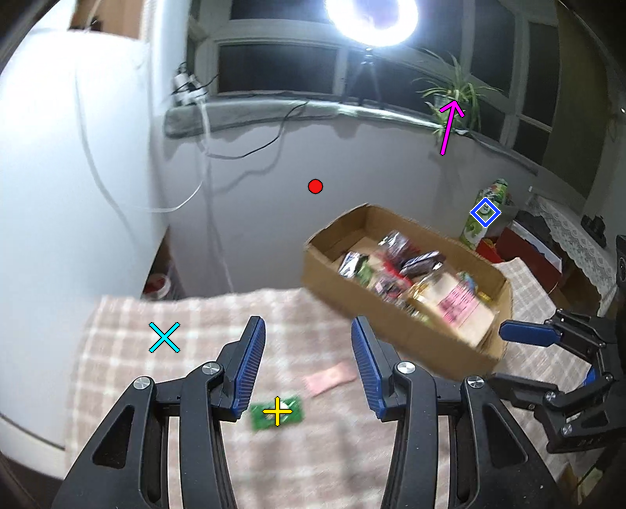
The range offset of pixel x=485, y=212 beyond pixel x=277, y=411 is 57.0 centimetres.
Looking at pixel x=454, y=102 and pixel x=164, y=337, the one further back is pixel x=454, y=102.
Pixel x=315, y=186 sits 64.2 centimetres from the camera.
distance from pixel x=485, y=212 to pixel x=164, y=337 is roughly 104.9 centimetres
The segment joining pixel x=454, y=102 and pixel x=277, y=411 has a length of 81.2 centimetres.
